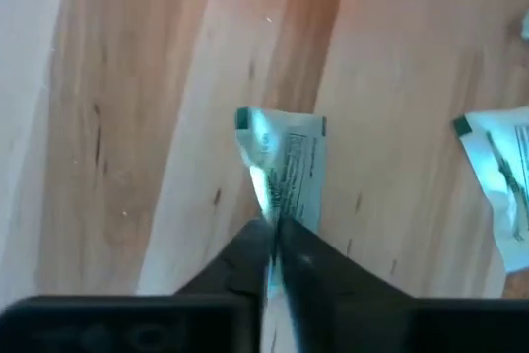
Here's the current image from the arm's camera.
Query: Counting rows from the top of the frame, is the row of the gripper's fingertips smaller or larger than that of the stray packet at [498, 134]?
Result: larger
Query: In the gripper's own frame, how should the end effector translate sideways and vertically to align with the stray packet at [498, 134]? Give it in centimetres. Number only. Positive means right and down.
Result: 7.5, -3.3
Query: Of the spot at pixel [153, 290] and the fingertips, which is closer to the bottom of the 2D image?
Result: the spot at pixel [153, 290]
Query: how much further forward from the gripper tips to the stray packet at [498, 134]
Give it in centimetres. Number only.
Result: 0.9
